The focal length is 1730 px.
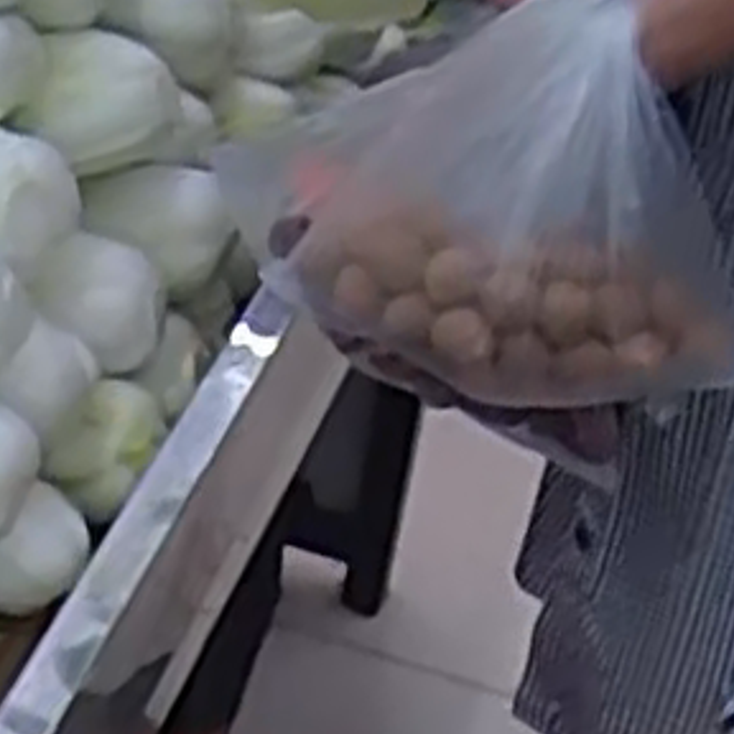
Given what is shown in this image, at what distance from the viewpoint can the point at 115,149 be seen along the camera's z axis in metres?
0.855

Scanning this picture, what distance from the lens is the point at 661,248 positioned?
0.732 meters

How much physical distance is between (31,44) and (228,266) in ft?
0.532

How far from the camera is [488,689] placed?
5.260 feet

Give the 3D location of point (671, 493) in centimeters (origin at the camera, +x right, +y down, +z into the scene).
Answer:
(16.0, 6.7, 91.0)

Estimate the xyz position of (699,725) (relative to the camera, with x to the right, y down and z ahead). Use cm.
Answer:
(18.4, 19.8, 95.0)

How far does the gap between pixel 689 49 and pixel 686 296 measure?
103 mm

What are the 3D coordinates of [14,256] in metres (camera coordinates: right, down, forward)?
(-0.154, -0.048, 0.757)

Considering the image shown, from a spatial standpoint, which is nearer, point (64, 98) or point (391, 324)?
point (391, 324)

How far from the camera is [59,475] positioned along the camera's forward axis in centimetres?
82.1

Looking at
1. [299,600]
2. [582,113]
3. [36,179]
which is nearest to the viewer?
[582,113]

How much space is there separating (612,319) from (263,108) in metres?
0.311

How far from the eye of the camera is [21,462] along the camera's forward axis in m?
0.735

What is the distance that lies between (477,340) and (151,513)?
0.598ft

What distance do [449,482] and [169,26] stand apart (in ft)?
2.698

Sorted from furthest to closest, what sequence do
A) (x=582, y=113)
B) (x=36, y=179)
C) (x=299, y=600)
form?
(x=299, y=600) → (x=36, y=179) → (x=582, y=113)

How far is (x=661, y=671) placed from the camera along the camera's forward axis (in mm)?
962

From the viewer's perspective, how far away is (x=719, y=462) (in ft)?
2.866

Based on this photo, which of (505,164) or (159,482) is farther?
(159,482)

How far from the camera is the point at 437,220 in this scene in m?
0.728

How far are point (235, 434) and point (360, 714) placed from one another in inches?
32.01

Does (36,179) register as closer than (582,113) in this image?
No

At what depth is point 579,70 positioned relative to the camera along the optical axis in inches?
27.87
